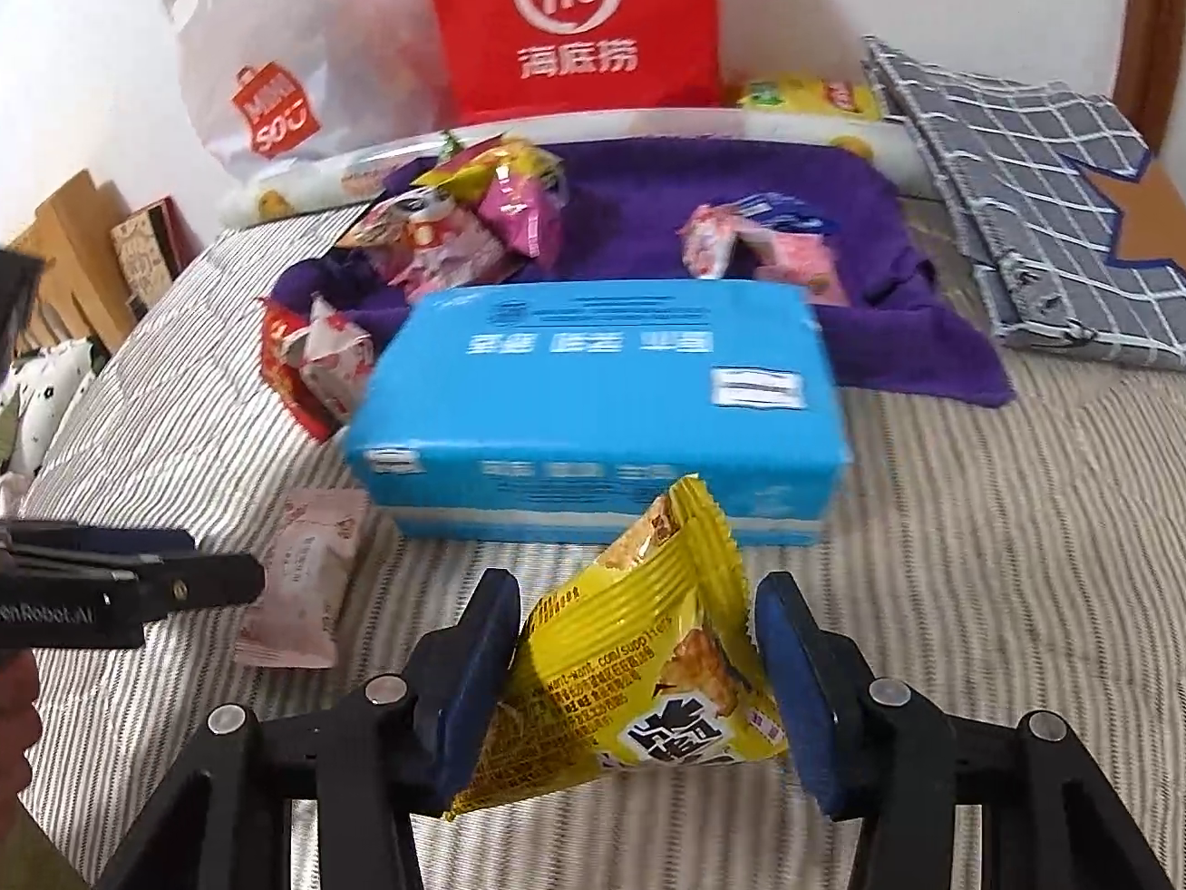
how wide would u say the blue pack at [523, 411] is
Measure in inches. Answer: 3.6 in
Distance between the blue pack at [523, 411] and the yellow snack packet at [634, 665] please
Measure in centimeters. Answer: 9.4 cm
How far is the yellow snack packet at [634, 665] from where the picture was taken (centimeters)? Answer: 8.7 cm
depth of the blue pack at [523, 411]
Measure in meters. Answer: 0.161 m
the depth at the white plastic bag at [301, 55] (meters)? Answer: 0.318 m
